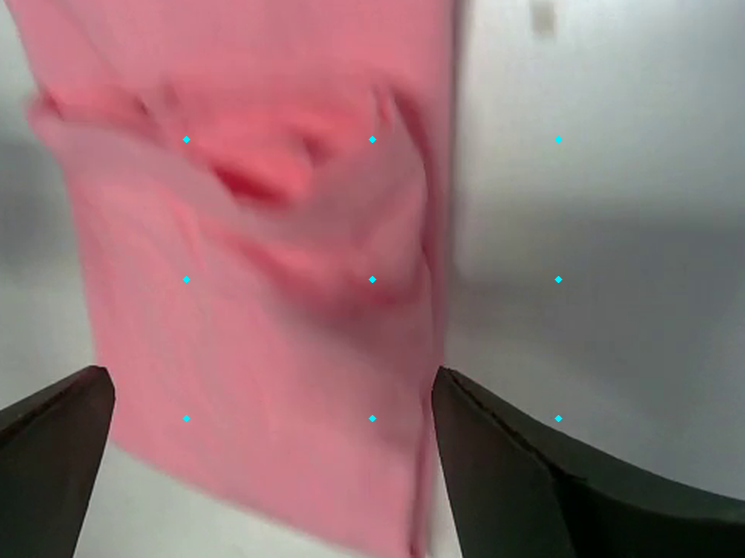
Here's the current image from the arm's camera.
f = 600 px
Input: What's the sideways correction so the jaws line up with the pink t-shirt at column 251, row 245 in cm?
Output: Left 1.2 cm
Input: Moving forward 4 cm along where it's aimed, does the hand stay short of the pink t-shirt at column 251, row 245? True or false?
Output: True
